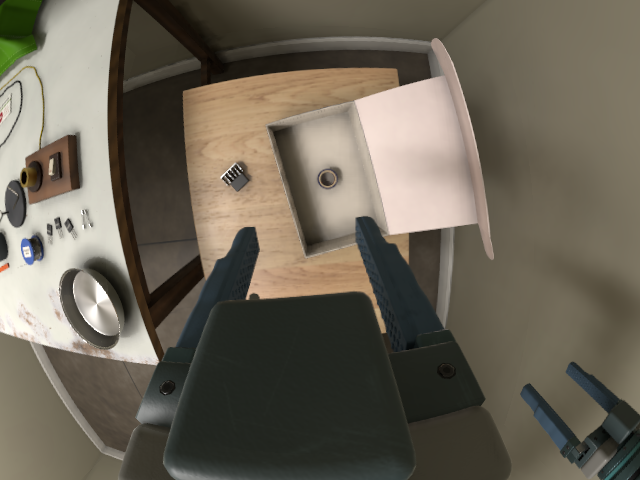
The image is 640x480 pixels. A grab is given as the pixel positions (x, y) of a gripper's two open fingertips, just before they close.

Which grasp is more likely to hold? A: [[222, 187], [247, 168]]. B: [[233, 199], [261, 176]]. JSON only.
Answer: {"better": "A", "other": "slips"}

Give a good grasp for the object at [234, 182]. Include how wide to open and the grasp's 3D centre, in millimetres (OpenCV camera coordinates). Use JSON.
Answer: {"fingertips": [[223, 192], [250, 163]], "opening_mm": 74, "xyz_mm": [-153, -113, 476]}

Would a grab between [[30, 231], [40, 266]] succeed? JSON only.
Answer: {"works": true}

